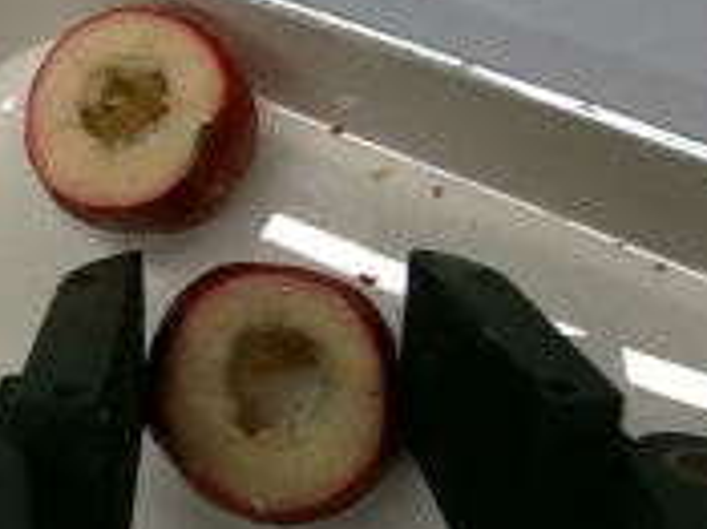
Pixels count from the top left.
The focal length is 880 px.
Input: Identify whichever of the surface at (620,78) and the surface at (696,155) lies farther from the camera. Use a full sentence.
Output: Seen from the camera, of the surface at (620,78) and the surface at (696,155) the further one is the surface at (620,78).
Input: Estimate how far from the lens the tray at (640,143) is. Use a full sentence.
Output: The camera sees the tray at (640,143) at a depth of 3.9 inches.
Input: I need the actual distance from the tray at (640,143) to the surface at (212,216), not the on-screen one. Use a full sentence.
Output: As the crow flies, the tray at (640,143) to the surface at (212,216) is 2.0 inches.
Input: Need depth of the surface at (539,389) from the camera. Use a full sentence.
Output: As far as I can tell, the surface at (539,389) is 2.8 inches from the camera.
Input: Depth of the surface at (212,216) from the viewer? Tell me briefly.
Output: The surface at (212,216) is at a depth of 4.6 inches.
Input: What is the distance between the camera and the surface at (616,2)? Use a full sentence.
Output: The camera sees the surface at (616,2) at a depth of 4.8 inches.
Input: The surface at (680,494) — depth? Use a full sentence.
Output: The z-distance from the camera to the surface at (680,494) is 2.7 inches.
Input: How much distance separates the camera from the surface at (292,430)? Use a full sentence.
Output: From the lens, the surface at (292,430) is about 3.8 inches away.
